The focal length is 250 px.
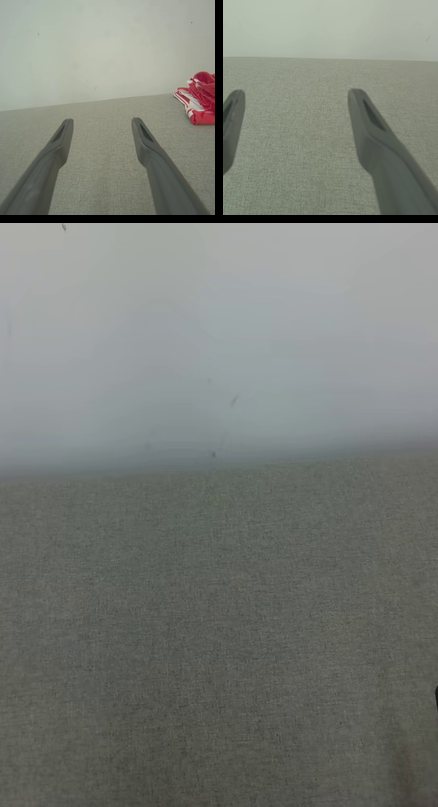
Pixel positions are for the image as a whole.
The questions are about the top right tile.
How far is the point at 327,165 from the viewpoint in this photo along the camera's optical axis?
0.266 meters

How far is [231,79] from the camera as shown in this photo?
409 millimetres

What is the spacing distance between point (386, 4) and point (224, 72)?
43.4 cm

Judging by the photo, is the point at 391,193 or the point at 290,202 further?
the point at 290,202

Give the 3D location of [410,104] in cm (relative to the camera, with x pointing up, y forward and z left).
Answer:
(0.6, 36.3, -10.8)

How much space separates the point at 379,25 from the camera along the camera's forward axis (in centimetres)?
66.2

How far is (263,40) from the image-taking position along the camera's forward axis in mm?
658

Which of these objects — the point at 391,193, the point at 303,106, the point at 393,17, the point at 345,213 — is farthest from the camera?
the point at 393,17

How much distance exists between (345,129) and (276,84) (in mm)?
147

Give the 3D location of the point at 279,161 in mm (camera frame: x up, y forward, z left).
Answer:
(-57, 265, 54)

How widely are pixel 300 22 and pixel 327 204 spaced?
51.8 centimetres

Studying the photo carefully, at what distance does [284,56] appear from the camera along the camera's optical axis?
0.686 metres

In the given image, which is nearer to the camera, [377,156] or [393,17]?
[377,156]

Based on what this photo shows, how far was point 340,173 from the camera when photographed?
260 mm

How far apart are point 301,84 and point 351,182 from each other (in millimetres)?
191

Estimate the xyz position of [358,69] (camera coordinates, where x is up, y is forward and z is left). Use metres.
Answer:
(0.068, 0.457, -0.049)

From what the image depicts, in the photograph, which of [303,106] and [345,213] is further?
[303,106]

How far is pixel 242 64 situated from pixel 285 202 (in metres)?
0.318

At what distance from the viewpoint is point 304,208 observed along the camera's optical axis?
0.229 metres

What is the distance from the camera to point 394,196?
74 millimetres

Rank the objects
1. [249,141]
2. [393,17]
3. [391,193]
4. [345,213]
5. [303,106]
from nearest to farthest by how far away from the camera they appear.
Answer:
[391,193]
[345,213]
[249,141]
[303,106]
[393,17]

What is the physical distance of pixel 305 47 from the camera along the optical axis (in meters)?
0.677

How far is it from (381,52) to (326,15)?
0.599 feet
